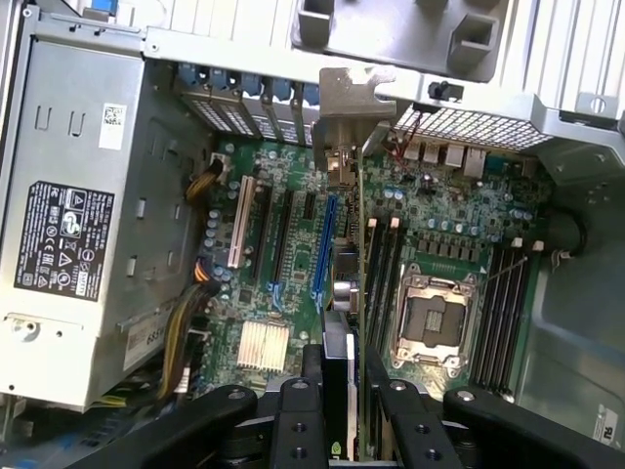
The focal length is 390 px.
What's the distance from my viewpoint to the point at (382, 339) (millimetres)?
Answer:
367 millimetres.
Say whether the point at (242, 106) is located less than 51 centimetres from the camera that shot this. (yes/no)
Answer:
Yes.
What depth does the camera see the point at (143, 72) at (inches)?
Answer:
8.7 inches.
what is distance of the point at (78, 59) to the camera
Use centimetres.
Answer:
22.0 centimetres.
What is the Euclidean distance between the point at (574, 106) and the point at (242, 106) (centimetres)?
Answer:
21.4 centimetres.
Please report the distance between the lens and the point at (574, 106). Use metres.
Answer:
0.232 metres.
